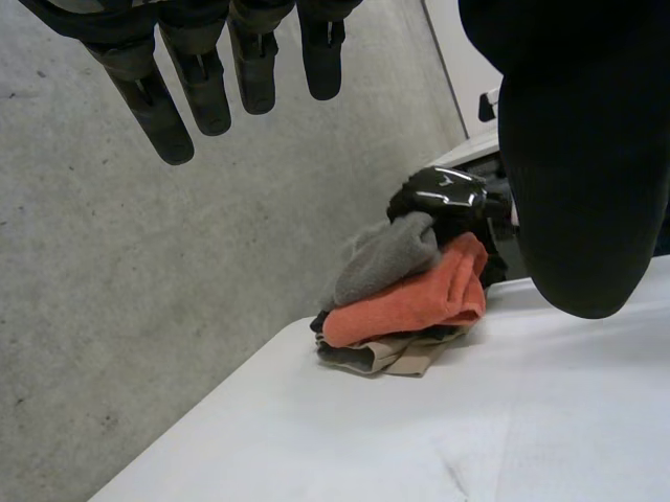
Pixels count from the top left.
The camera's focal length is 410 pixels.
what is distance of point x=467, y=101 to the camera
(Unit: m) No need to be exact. 2.39 metres
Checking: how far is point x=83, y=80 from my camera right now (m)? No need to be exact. 0.68 metres
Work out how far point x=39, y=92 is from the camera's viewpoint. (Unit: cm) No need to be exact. 63 centimetres
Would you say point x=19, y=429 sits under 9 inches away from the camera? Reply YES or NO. NO
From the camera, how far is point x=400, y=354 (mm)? 556 millimetres
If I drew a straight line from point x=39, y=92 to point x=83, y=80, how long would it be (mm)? 80 millimetres
